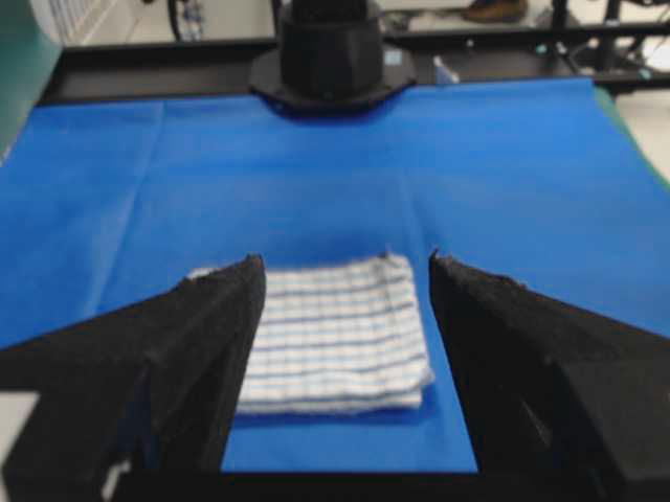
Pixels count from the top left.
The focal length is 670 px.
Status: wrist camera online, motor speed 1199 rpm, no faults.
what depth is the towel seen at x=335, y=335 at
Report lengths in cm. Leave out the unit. 50.4
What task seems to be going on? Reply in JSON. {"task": "folding or picking up a white cloth"}
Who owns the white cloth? Can't tell from the photo
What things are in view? White cloth, blue table covering, black gripper fingers
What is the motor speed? The motor speed is 1199 rpm.
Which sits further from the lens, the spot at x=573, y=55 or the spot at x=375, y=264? spot at x=573, y=55
